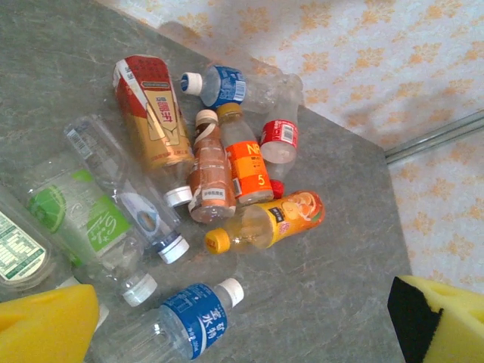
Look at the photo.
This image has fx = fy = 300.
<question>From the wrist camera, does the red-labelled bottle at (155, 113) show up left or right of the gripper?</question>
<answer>left</answer>
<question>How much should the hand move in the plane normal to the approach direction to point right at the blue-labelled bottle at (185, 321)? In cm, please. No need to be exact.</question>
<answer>left: 5 cm and down: 18 cm</answer>
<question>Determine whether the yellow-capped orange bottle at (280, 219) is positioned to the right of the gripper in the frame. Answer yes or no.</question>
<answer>yes</answer>
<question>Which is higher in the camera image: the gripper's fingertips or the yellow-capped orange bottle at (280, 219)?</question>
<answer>the yellow-capped orange bottle at (280, 219)</answer>
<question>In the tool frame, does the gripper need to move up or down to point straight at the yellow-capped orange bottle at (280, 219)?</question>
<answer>down</answer>
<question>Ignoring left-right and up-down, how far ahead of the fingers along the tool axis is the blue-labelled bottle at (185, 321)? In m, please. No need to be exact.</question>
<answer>0.13 m</answer>
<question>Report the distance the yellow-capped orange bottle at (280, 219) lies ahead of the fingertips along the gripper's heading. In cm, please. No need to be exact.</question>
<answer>27 cm</answer>
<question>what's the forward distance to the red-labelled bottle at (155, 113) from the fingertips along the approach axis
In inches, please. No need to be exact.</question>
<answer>11 in</answer>
